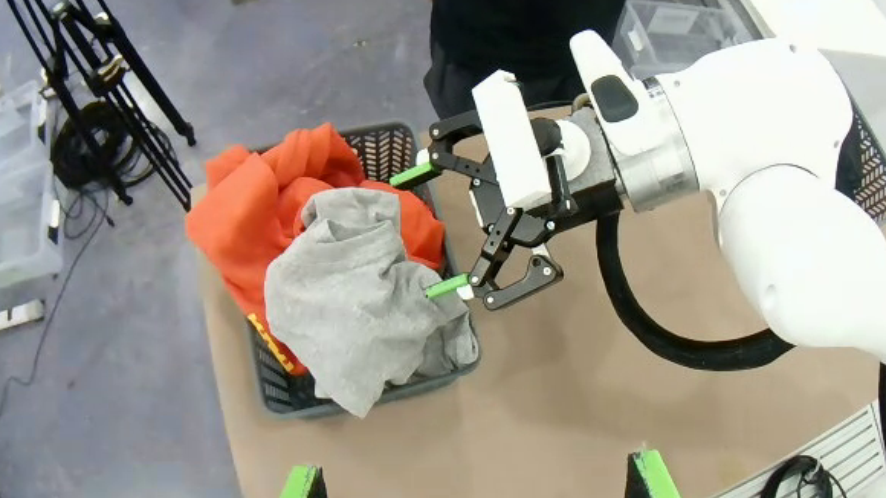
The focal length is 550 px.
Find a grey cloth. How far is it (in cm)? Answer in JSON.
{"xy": [347, 304], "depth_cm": 44.1}
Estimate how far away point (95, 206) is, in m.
1.561
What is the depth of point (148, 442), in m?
1.368
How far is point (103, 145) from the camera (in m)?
1.599
